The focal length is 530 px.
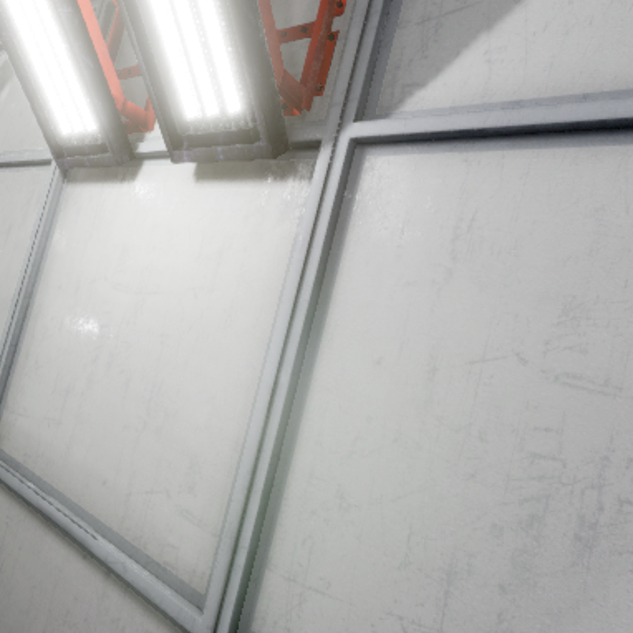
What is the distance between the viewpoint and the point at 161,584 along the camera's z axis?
204 cm

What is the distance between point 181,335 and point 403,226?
106 cm

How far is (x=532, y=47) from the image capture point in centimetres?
174

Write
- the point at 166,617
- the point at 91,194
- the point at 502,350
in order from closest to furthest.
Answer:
the point at 502,350 → the point at 166,617 → the point at 91,194

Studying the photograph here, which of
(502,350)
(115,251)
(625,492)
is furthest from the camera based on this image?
(115,251)

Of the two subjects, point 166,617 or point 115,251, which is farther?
point 115,251

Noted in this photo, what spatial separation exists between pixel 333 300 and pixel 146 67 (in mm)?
1249

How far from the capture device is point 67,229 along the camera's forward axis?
9.63ft

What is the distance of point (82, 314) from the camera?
2.69m

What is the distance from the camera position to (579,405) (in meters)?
1.49

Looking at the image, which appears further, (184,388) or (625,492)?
(184,388)

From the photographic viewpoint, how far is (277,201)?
2.14 meters

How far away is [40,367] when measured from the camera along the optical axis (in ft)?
9.19

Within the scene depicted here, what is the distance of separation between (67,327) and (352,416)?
5.82 ft

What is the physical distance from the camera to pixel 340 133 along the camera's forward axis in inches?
78.0

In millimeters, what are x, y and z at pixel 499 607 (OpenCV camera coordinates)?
(460, 753, 1492)

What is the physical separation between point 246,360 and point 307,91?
110 centimetres

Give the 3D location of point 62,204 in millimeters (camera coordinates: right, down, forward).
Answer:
(-1556, -685, 3019)

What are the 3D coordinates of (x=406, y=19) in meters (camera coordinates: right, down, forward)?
(0.32, -1.10, 2.00)

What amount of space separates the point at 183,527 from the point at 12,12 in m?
2.53

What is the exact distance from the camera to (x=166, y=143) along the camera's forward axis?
2.27 m

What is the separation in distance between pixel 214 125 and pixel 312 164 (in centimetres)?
44

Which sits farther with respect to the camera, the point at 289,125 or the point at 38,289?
the point at 38,289
